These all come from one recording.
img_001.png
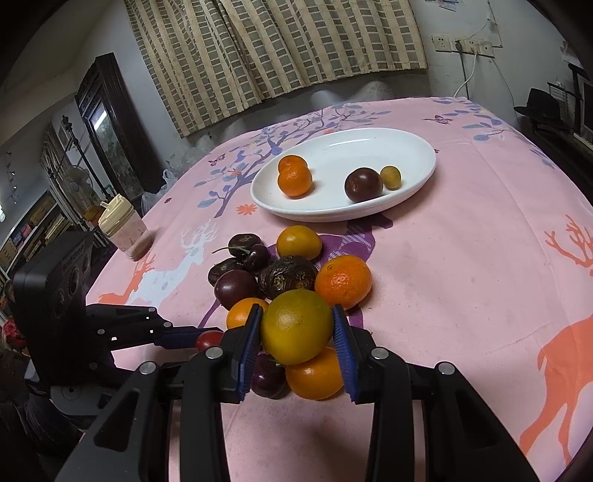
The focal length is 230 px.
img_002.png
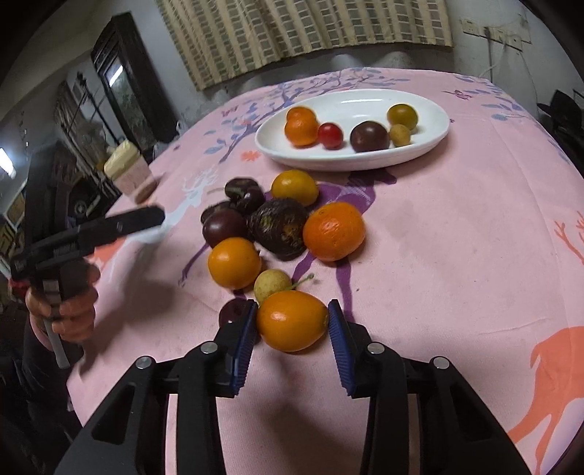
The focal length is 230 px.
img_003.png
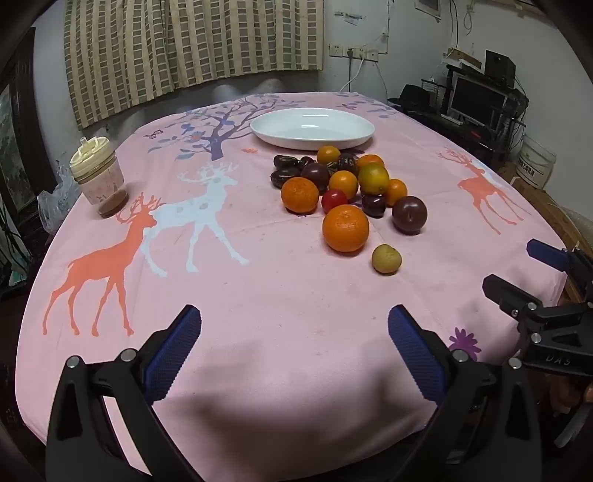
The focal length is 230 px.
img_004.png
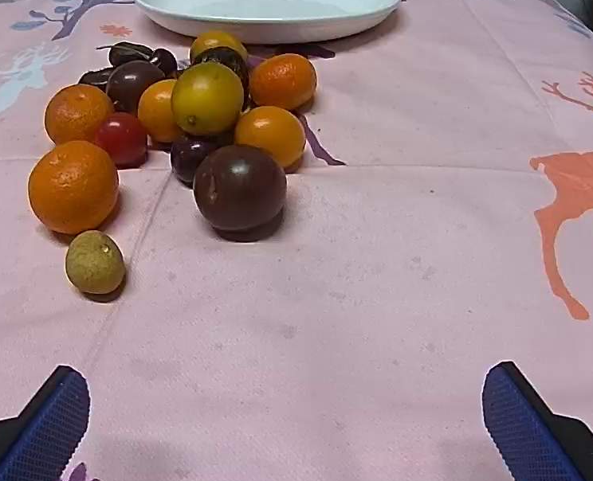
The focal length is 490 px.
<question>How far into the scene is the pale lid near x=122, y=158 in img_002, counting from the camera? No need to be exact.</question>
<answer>It's about 30cm away.</answer>
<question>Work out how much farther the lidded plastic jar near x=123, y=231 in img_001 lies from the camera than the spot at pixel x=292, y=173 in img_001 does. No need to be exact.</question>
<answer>It's 6cm farther away.</answer>
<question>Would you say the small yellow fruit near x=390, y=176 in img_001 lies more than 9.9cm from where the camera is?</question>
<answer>yes</answer>
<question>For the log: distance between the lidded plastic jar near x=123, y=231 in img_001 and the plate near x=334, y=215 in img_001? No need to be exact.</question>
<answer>I'd say 38cm.</answer>
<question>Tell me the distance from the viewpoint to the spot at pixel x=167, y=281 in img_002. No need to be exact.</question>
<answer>It's 20cm away.</answer>
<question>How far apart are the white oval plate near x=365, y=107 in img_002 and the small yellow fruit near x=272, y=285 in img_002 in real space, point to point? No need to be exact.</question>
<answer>About 32cm, straight-line.</answer>
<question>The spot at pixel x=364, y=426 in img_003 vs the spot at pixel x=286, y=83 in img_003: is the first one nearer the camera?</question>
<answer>yes</answer>
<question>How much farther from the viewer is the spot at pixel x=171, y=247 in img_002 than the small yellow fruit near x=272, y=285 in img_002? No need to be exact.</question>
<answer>Around 9cm, I think.</answer>
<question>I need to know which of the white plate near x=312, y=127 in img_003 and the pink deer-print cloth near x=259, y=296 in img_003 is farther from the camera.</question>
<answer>I think the white plate.</answer>
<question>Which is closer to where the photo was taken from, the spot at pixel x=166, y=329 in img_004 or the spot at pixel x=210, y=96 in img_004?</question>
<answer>The spot at pixel x=166, y=329 in img_004, it seems.</answer>
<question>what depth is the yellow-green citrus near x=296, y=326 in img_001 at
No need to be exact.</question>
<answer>10cm, roughly.</answer>
